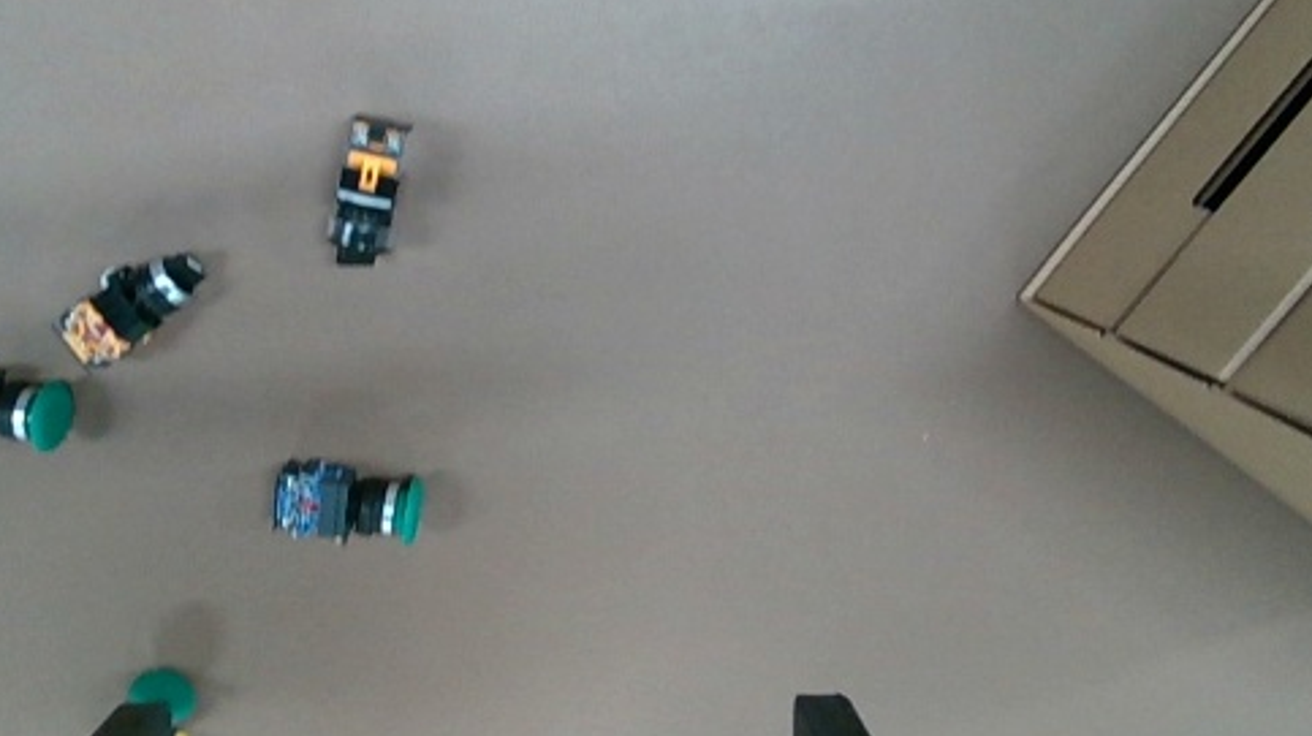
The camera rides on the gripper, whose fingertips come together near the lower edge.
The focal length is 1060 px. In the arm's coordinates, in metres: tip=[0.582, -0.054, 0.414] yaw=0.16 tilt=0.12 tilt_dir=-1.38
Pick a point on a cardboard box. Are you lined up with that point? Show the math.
Cardboard box: at (1240, 272)
Spot straight below the gripper: (523, 261)
Error right in the image ≈ 0.304 m
Error up in the image ≈ 0.013 m
Image right, in the arm's axes = (cos(yaw), sin(yaw)) = (cos(0.16), sin(0.16)) = (0.987, 0.159)
Image up, in the arm's axes = (-sin(yaw), cos(yaw)) = (-0.159, 0.987)
Move = error right × image right + error up × image up = 0.304 × (0.987, 0.159) + 0.013 × (-0.159, 0.987) = (0.298, 0.061) m
New position = tip + move = (0.582, -0.054) + (0.298, 0.061) = (0.880, 0.007) m
Distance to move = √(0.298² + 0.061²) = 0.304 m
Lined up (within 0.02 m)? 0.304 ≥ 0.02, so no
